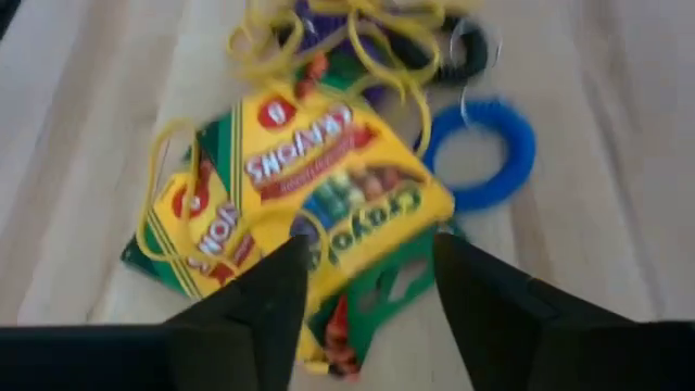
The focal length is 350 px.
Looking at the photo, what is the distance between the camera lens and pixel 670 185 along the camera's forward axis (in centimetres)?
14.0

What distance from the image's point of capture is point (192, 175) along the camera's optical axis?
16.2cm

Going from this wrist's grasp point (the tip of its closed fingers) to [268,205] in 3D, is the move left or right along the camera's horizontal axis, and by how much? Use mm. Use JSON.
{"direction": "left", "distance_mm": 41}

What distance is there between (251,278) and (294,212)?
64 mm

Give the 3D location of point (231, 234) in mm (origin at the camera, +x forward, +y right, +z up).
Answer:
(150, -48, -17)

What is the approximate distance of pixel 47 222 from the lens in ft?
0.598

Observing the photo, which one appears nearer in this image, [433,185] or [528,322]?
[528,322]

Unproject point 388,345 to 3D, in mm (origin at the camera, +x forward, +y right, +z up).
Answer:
(134, 16, -57)

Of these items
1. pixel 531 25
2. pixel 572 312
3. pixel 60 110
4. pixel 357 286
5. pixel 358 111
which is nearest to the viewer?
pixel 572 312

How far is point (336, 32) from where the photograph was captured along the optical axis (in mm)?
168

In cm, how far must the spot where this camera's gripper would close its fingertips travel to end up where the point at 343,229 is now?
2.6

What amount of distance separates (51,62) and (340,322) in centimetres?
25.6

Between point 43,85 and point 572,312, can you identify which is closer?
point 572,312

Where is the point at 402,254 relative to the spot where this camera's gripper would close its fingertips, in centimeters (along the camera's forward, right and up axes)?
(2.1, 1.0, -0.3)

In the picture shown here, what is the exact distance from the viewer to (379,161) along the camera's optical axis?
0.463 ft

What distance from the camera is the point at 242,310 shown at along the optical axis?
2.46 inches

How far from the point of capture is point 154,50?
21.9 centimetres

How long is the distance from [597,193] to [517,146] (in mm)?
37

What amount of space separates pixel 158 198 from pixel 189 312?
0.120 m

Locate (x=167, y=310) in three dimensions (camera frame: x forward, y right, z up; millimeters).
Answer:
(153, -77, -50)

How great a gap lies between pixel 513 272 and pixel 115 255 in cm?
17.3

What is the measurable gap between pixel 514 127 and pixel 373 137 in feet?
0.203

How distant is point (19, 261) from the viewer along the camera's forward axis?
6.92 inches

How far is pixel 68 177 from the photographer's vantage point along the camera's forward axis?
0.191m

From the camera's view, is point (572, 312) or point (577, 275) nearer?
point (572, 312)

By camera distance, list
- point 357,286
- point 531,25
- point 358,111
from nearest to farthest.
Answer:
1. point 357,286
2. point 358,111
3. point 531,25

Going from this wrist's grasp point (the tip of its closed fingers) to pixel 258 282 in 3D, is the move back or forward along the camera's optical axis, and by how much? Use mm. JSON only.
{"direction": "back", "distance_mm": 36}
